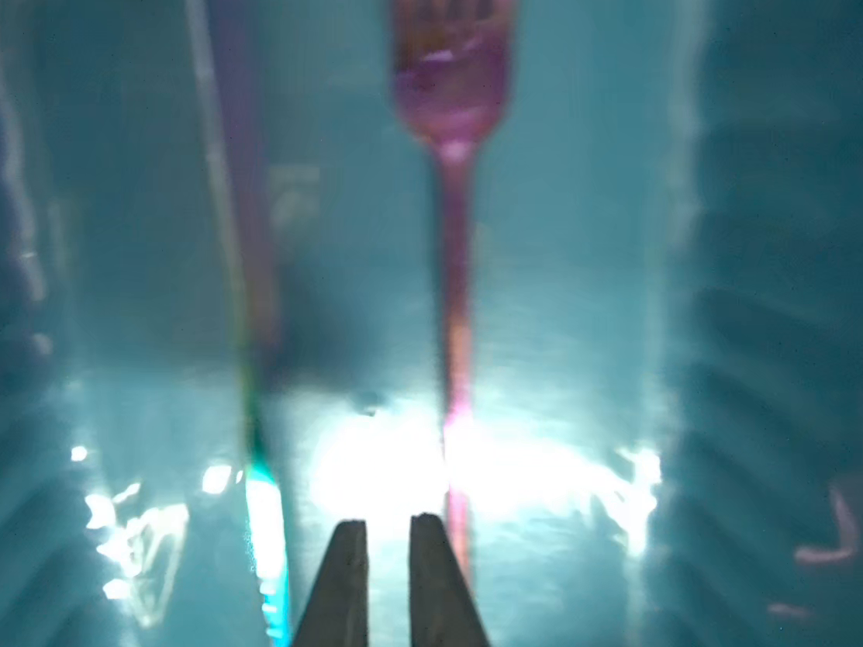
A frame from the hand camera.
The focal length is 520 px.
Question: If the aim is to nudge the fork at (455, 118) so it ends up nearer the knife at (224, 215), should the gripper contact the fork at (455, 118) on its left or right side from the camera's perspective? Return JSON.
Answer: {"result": "right"}

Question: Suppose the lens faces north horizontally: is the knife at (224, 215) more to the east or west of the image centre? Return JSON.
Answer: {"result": "west"}

